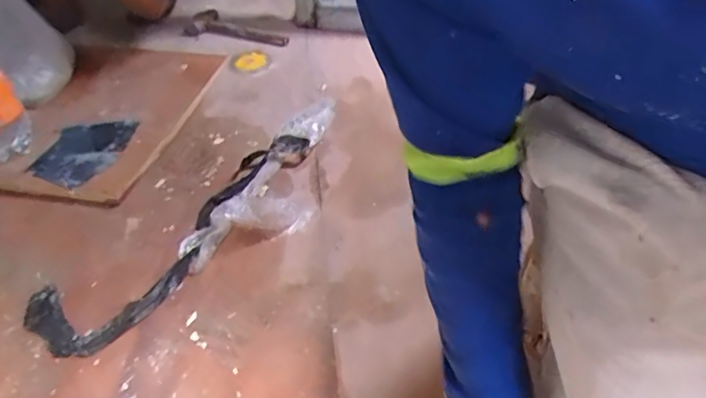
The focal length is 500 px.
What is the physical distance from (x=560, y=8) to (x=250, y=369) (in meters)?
0.548

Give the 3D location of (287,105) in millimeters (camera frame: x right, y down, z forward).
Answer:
(-141, -200, 1085)

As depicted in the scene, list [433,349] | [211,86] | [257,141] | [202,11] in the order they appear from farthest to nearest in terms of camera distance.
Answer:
[202,11] > [211,86] > [257,141] > [433,349]

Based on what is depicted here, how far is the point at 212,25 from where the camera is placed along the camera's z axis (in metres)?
1.319

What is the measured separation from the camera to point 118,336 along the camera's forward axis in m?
0.672

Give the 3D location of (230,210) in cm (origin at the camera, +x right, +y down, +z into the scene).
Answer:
(-18.7, 1.8, 77.0)

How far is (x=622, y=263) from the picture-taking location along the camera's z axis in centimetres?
32.6

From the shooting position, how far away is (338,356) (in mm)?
646

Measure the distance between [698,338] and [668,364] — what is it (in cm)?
2.2

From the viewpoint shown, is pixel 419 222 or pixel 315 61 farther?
pixel 315 61

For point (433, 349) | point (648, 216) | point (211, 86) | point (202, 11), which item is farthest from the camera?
point (202, 11)

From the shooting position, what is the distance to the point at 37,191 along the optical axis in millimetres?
912

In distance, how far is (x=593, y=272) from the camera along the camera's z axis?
34.3cm

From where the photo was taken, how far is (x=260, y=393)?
0.607 metres

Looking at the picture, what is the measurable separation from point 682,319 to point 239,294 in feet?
1.811

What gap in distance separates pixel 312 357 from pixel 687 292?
45.6 cm

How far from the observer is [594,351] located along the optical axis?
1.039ft

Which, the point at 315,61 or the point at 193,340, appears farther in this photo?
the point at 315,61

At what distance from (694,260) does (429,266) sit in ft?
0.614

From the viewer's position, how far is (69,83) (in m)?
1.157

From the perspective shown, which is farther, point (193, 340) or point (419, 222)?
point (193, 340)

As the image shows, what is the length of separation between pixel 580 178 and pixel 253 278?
0.492 meters

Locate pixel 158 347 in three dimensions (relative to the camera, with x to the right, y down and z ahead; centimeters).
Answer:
(-25.6, 19.5, 66.3)
